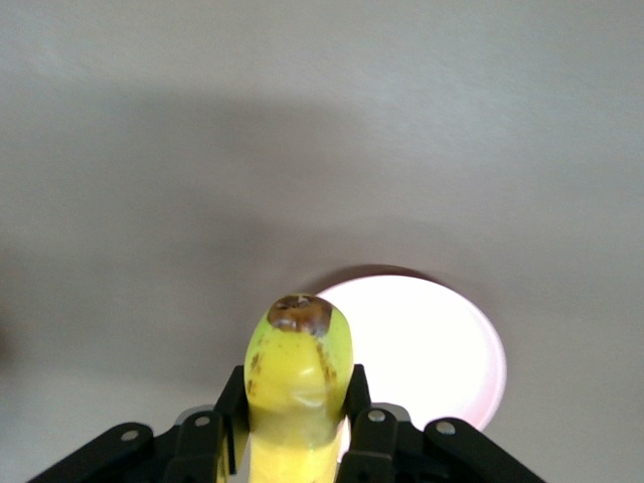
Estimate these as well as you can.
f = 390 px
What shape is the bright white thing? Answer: Round, like a disc
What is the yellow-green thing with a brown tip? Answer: Looks like a banana
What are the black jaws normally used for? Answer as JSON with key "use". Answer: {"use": "gripping and holding objects"}
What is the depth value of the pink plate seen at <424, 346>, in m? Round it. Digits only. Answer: 0.34
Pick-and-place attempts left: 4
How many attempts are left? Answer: There are 4 pick-and-place attempts left.
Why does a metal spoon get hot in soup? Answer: Metal conducts heat well, so heat from the soup travels along the spoon.
